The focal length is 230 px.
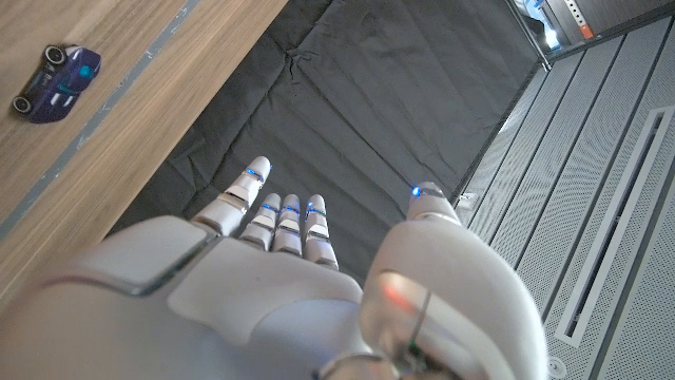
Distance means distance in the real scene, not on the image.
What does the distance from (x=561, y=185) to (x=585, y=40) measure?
1198mm

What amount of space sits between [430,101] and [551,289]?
1.056 m

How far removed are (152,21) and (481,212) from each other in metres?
1.963

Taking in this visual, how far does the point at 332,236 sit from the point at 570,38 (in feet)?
7.955

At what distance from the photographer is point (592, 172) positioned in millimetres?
1284

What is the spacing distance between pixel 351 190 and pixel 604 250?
122.4cm

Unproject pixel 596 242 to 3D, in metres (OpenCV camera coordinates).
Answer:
(1.243, 0.203, 1.102)

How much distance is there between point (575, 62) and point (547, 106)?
38.3 centimetres

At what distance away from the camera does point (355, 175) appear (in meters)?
0.790

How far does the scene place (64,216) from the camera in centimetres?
31.3

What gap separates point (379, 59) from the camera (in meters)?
0.771

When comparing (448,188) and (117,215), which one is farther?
(448,188)

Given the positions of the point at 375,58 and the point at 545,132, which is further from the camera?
the point at 545,132

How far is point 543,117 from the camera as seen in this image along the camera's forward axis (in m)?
1.757

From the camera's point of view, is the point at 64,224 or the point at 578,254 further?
the point at 578,254

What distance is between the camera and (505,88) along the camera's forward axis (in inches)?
38.21

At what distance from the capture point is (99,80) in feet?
0.748

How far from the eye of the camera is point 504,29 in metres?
0.926

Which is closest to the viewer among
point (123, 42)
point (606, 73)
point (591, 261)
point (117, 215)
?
point (123, 42)

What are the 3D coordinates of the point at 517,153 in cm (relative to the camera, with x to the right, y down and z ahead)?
(138.9, -29.2, 176.0)

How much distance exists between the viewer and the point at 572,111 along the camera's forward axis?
5.199ft

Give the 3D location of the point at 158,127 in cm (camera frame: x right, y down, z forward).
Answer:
(-28.9, -10.5, 38.8)

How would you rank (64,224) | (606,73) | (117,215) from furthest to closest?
(606,73)
(117,215)
(64,224)
